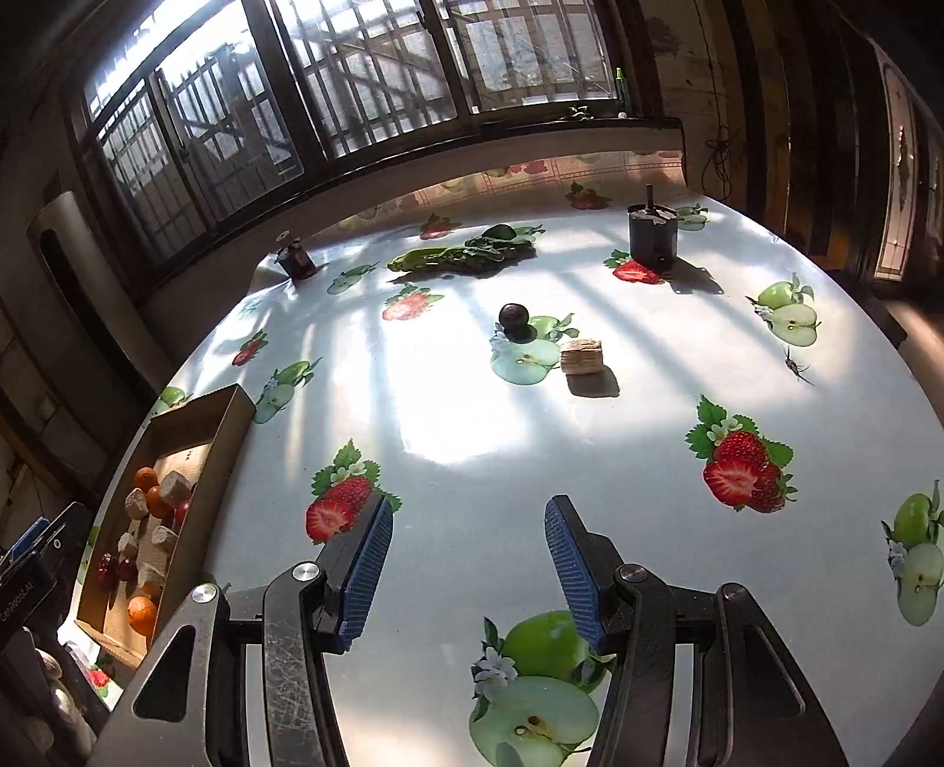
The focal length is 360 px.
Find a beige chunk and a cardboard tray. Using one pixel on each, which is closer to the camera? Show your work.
Beige chunk: pixel (582, 358), depth: about 24.1 cm
Cardboard tray: pixel (198, 438), depth: about 33.7 cm
Compare the depths: 24.1 < 33.7
Closer to the camera: beige chunk
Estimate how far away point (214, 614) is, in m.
0.055
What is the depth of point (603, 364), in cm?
25.8
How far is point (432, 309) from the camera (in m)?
0.376
